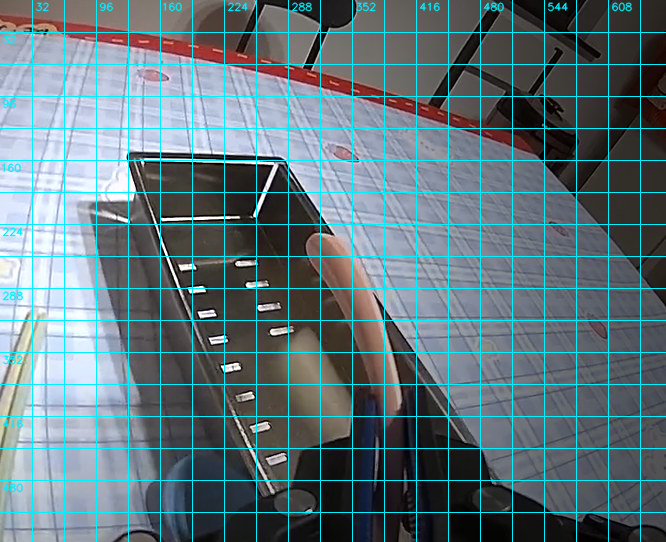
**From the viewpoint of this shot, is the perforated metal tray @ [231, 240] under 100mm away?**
No.

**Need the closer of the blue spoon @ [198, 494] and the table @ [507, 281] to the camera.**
The blue spoon.

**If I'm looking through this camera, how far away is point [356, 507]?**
~78mm.

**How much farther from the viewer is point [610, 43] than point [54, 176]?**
~1257mm.

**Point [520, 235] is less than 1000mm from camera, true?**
Yes.

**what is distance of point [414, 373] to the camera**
~213mm.

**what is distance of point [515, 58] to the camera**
~1468mm.

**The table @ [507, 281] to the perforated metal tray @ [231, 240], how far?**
~223mm.

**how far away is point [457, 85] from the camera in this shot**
~1489mm.

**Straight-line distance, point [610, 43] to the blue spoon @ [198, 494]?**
~1949mm.

